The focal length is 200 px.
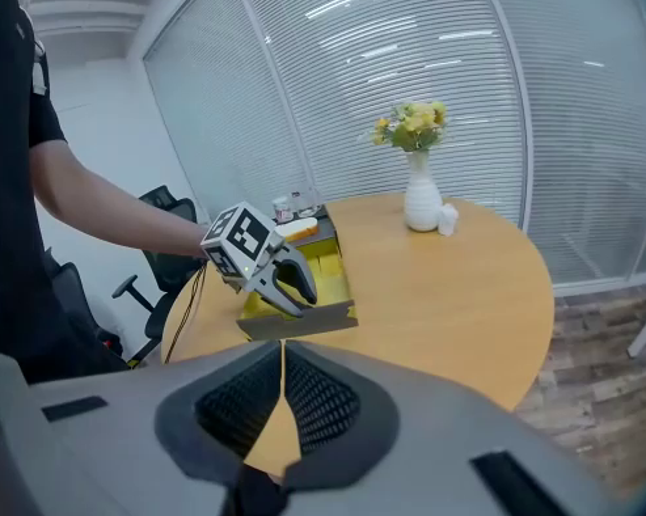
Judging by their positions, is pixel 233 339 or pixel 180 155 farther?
pixel 180 155

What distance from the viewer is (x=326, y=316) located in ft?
0.983

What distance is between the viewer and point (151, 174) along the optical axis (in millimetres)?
1161

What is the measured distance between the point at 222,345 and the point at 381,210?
0.657 metres

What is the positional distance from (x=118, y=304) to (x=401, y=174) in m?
2.089

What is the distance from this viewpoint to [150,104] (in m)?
0.996

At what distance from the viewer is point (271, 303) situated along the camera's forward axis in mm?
294

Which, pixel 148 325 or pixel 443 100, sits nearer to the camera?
pixel 443 100

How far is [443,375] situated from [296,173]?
110.6 cm

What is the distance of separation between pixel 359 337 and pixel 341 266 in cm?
18.8

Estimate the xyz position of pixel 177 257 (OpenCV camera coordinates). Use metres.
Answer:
(-1.003, 0.007, 1.150)

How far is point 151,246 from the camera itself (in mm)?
235

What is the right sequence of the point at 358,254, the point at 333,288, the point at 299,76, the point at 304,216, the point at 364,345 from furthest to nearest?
the point at 299,76 > the point at 304,216 > the point at 358,254 > the point at 333,288 > the point at 364,345

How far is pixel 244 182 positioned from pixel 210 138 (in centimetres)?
42.2

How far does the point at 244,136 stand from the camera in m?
1.034

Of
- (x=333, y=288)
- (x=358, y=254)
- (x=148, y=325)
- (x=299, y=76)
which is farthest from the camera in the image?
(x=148, y=325)

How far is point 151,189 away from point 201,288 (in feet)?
4.511

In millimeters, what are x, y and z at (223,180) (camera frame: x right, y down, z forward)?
(-721, -578, 1272)

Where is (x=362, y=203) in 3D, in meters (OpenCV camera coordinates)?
(0.172, -0.230, 0.837)

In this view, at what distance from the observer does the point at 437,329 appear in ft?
0.892

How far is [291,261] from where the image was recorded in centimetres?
32.1

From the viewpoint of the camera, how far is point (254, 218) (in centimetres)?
24.7

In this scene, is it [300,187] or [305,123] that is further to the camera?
[300,187]
